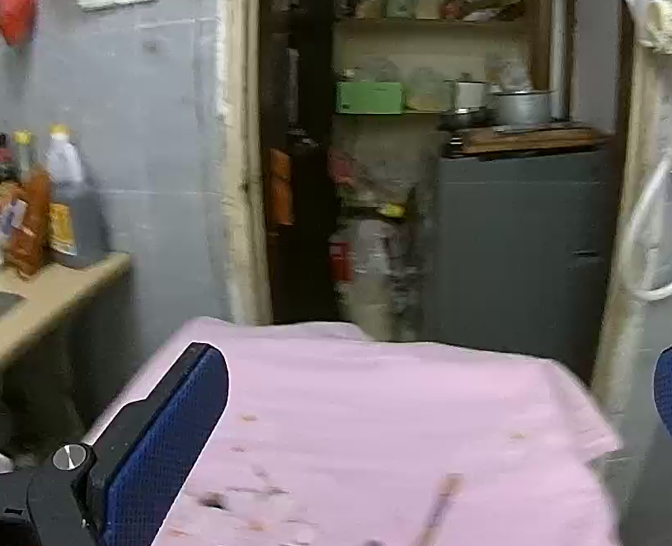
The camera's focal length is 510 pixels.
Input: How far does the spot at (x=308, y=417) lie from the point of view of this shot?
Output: 0.501 meters
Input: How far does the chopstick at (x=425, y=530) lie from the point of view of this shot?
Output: 0.365 meters
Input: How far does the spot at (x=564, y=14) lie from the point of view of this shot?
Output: 1.568 meters
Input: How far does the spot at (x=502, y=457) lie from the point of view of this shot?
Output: 0.432 meters
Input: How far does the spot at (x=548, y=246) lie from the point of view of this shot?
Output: 1.162 meters
